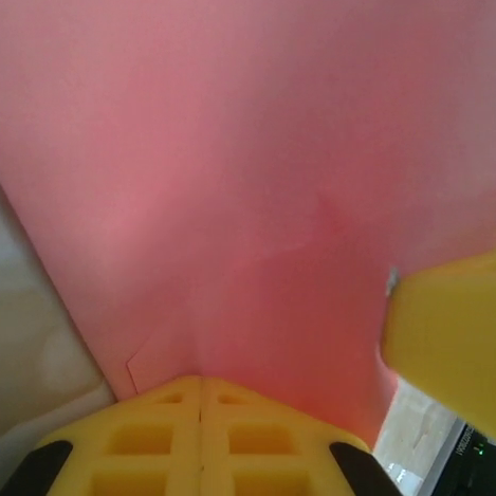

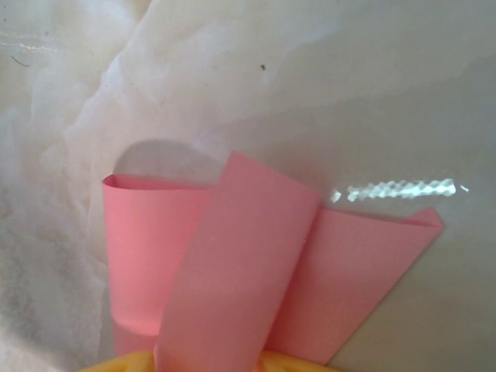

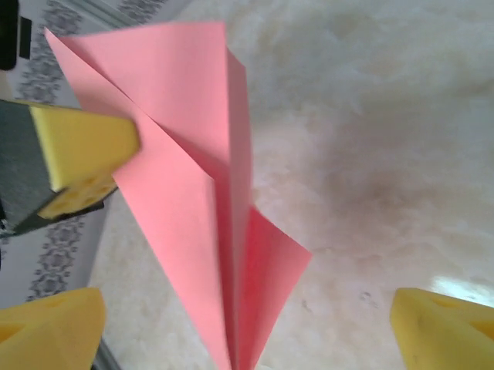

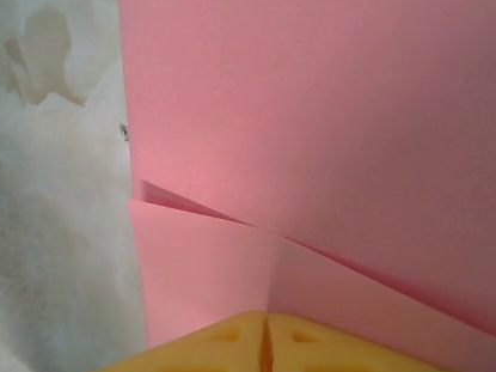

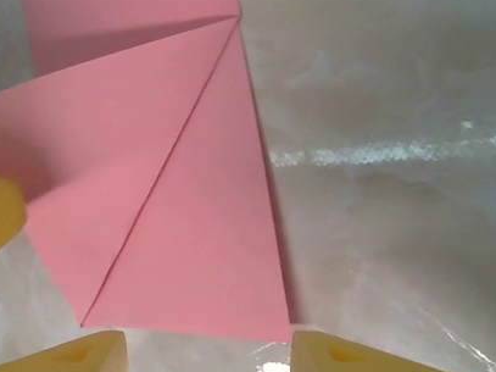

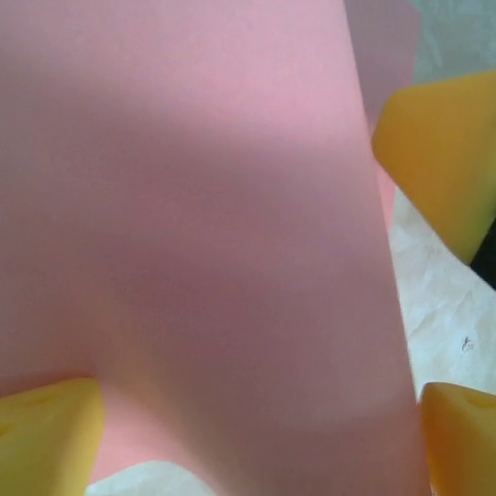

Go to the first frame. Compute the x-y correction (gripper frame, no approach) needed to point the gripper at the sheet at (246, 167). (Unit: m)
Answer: Right 0.009 m and up 0.050 m.
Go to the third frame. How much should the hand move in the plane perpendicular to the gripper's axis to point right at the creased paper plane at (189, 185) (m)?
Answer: Left 0.024 m and up 0.019 m.
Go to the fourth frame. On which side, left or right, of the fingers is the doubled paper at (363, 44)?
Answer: Right.
